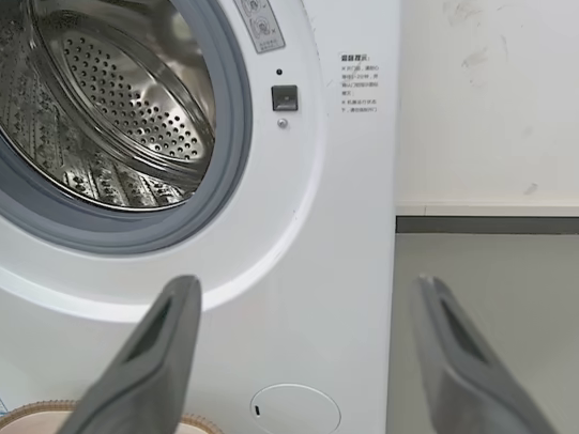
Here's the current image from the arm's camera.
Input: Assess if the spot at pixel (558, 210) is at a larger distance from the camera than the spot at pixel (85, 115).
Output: Yes.
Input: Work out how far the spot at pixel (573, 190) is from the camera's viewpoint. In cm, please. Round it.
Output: 108
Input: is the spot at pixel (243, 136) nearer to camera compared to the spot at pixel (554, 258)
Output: Yes.
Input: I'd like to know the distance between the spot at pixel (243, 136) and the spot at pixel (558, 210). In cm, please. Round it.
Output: 85
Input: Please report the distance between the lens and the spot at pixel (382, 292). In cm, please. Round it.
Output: 53
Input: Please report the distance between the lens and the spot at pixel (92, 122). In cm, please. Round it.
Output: 93
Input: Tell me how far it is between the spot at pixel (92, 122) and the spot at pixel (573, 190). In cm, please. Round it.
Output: 94
